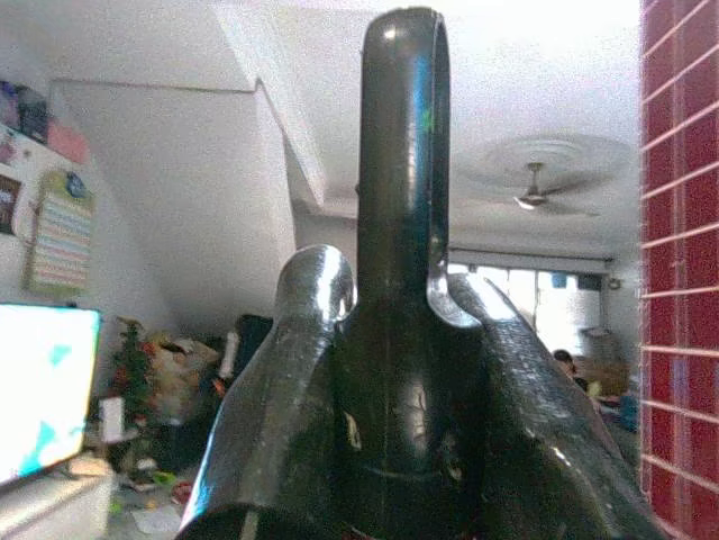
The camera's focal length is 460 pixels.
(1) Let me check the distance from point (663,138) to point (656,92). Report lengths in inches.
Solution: In the real scene, point (663,138) and point (656,92) are separated by 2.1 inches, point to point.
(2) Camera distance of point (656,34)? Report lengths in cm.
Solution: The camera sees point (656,34) at a depth of 47.7 centimeters.
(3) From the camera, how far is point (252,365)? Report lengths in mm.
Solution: Point (252,365) lies at roughly 64 millimeters from the camera.
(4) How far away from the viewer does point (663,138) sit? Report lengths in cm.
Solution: Along the camera's viewing axis, point (663,138) is 45.4 centimeters out.
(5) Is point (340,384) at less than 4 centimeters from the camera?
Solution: no
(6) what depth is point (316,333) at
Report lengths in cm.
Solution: The camera is separated from point (316,333) by 6.9 centimeters.
